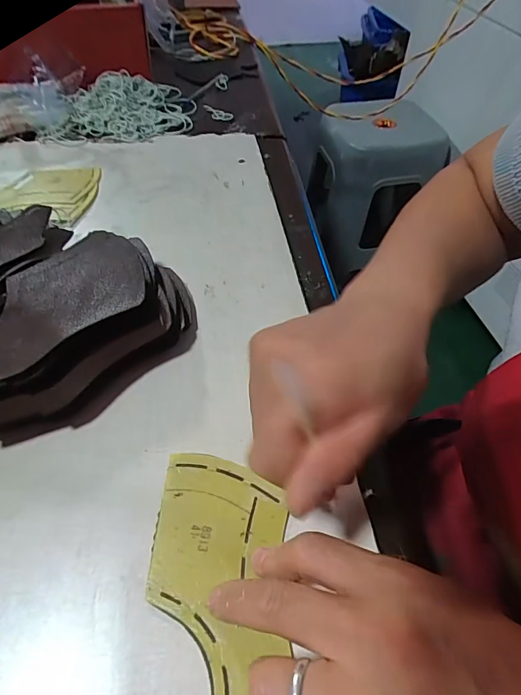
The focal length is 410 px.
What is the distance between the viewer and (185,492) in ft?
0.779

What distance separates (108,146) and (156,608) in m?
0.484

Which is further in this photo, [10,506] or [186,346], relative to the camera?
[186,346]

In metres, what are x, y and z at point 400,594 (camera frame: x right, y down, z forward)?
(0.053, 0.094, 0.157)

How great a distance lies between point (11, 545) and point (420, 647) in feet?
0.667

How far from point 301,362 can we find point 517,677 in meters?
0.132

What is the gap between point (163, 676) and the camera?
189 millimetres

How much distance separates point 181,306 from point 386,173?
41.38 inches

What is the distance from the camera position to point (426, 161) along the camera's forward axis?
3.983 ft

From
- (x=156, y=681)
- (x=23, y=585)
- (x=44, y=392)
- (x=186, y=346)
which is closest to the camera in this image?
(x=156, y=681)

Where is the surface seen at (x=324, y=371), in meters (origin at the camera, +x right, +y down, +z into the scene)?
(0.026, 0.010, 0.167)

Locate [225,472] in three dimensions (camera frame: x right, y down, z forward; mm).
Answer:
(-21, 74, 244)

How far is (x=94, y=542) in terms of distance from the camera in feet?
0.731

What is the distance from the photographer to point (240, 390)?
0.944 feet

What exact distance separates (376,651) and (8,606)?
0.580ft

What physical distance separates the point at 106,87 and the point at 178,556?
58.9 cm

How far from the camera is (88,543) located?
22.2cm

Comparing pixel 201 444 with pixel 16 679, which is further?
pixel 201 444

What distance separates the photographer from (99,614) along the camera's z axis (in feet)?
0.665

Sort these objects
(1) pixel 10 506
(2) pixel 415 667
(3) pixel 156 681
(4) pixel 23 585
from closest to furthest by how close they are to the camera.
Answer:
(2) pixel 415 667 → (3) pixel 156 681 → (4) pixel 23 585 → (1) pixel 10 506

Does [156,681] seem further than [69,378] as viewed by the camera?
No

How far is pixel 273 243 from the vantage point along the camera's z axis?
381mm

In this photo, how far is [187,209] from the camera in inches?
15.99
